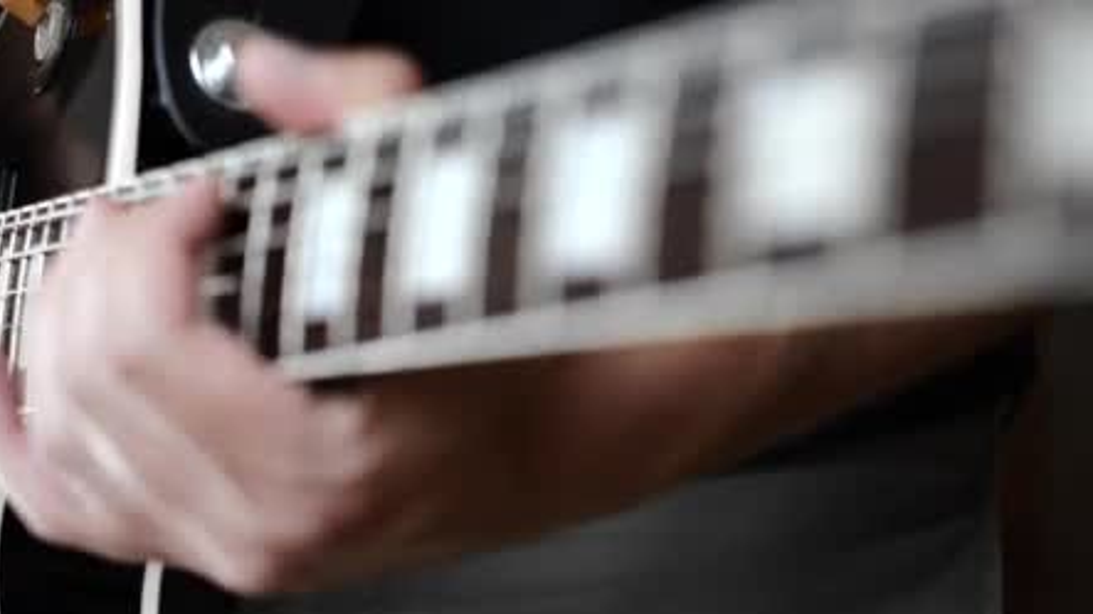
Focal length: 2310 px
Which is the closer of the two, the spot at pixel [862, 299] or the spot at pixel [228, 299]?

The spot at pixel [862, 299]

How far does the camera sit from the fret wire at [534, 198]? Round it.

52 cm

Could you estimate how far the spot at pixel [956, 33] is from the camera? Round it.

46 cm

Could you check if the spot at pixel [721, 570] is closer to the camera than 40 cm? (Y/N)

N

